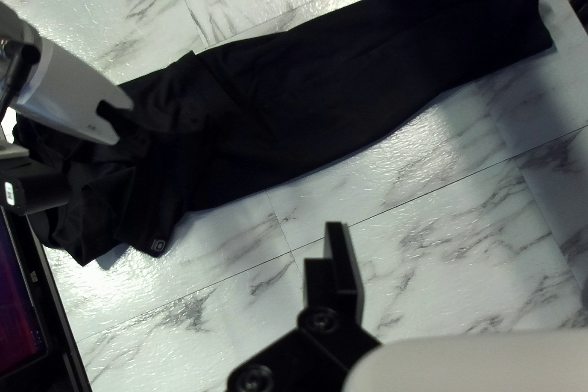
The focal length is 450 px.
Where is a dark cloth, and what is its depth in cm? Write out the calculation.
Position in the image: (265, 106)
Edge pixels: (256, 38), (308, 172)
Apparent size = sqrt((308 - 256)^2 + (172 - 38)^2) = 144 px
Real size ≈ 19.7 cm
Depth = focal length * real size / apparent size = 450 * 19.7 / 144 = 61.6 cm
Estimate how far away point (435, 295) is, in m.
0.56
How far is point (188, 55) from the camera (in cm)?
59.7
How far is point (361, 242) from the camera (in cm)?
57.4
